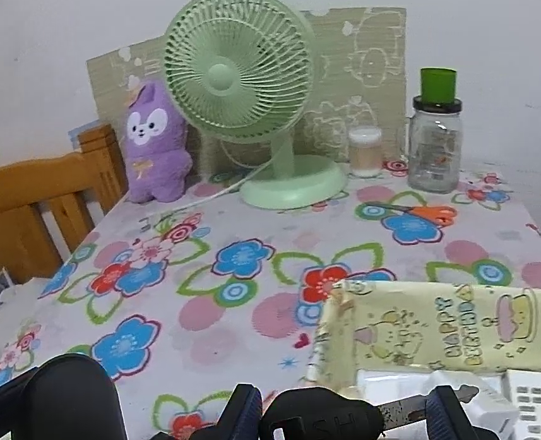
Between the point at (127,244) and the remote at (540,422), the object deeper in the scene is the point at (127,244).
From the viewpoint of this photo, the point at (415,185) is 0.567 m away.
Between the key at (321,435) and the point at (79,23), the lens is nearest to the key at (321,435).
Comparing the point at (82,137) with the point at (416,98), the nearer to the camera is the point at (416,98).
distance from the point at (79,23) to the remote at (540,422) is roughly 0.909 m
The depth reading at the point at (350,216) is 0.521 m.
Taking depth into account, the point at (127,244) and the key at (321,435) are 0.527 m apart.
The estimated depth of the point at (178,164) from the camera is 0.661 m.
